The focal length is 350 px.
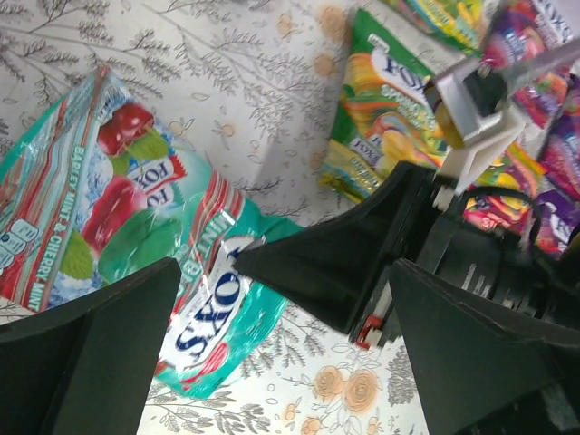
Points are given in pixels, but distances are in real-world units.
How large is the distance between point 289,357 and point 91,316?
0.726 feet

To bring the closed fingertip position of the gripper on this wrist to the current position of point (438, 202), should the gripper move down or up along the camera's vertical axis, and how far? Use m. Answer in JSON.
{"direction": "up", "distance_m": 0.028}

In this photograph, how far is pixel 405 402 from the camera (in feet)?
1.152

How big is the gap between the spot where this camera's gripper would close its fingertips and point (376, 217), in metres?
0.065

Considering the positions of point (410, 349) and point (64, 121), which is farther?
point (64, 121)

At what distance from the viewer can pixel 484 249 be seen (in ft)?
0.579

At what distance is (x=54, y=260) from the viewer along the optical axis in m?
0.185

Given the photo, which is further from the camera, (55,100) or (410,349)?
(55,100)

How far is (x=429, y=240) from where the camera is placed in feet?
0.540

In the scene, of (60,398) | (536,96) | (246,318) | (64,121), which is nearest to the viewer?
(60,398)

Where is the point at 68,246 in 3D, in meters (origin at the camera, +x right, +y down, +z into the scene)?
(-0.119, 0.013, 0.185)

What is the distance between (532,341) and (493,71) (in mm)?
143

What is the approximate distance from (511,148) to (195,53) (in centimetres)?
35.4

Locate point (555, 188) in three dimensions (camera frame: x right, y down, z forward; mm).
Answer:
(370, -49, 490)

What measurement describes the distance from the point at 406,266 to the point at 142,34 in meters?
0.216

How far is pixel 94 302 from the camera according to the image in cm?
9.5

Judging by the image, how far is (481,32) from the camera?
40.2cm

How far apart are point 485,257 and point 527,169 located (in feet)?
1.005

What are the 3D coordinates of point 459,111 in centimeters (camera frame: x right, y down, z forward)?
(8.3, -5.4, 17.2)

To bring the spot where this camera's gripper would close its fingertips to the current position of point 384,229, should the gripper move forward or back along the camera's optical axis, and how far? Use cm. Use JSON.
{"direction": "forward", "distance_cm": 3.5}

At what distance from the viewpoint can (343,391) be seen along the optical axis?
31.2cm

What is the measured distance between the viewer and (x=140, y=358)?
0.113 meters

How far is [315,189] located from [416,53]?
18.5cm

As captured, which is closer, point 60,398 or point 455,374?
point 60,398

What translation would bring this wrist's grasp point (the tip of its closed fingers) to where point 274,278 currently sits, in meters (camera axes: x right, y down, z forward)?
(-0.007, 0.015, 0.064)

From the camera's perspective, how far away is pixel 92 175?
0.186 meters

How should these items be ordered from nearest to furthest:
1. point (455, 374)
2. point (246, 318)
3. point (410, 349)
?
point (455, 374)
point (410, 349)
point (246, 318)
